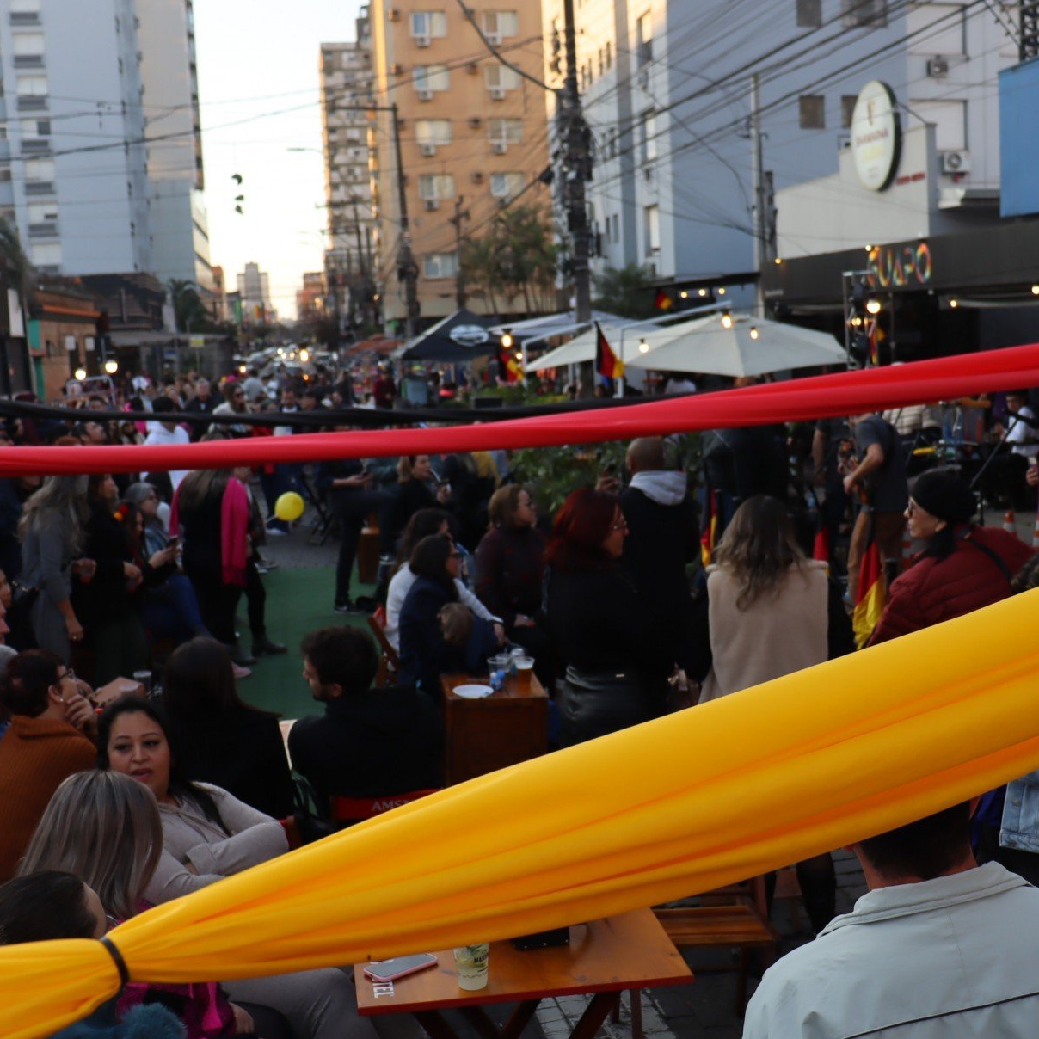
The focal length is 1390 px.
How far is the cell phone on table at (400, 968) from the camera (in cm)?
379.9
